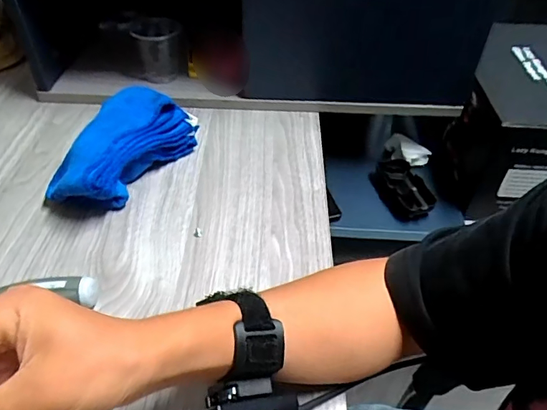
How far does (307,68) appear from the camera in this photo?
740 millimetres

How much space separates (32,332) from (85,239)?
10.02 inches

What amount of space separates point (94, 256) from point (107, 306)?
67 mm

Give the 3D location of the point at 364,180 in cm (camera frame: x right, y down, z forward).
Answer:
(13.8, -3.7, 67.8)

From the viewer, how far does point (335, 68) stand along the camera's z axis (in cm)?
74.4

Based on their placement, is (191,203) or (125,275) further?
(191,203)

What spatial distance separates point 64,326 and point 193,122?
1.222ft

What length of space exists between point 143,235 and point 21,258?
0.387ft

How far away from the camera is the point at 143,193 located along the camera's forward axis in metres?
0.508

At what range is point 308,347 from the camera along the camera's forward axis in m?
0.306

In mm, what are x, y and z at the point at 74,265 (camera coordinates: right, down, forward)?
(-193, 59, 436)

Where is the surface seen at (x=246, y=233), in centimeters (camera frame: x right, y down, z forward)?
(-2.8, 3.0, 47.1)

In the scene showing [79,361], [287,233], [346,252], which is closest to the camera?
[79,361]

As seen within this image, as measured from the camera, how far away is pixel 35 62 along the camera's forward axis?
608 mm

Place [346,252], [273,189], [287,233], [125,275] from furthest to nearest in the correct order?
[346,252] > [273,189] > [287,233] > [125,275]

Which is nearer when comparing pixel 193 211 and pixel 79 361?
pixel 79 361

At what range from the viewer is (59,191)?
1.481 ft

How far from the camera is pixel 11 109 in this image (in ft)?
2.053

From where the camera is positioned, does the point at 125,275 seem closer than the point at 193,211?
Yes

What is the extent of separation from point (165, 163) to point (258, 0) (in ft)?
0.786

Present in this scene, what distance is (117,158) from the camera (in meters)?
0.468

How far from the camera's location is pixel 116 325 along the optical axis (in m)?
0.248

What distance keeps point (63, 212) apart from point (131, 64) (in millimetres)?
318
